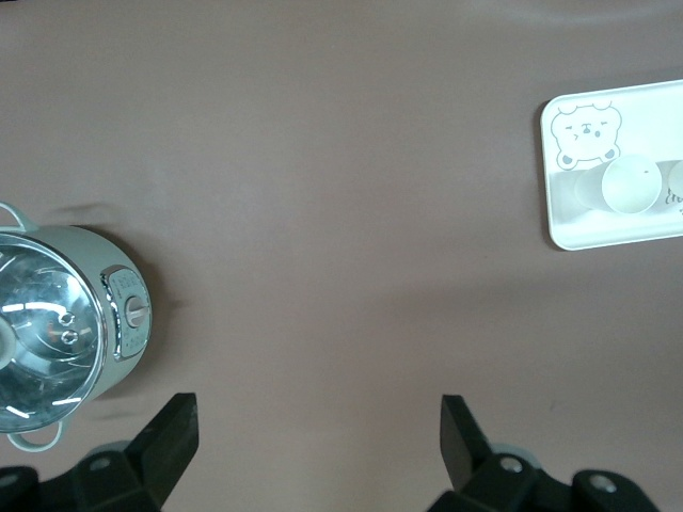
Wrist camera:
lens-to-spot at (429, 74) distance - 58 cm
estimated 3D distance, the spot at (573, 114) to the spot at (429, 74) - 22 cm
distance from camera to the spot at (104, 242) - 56 cm
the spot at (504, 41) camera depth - 58 cm
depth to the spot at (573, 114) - 59 cm
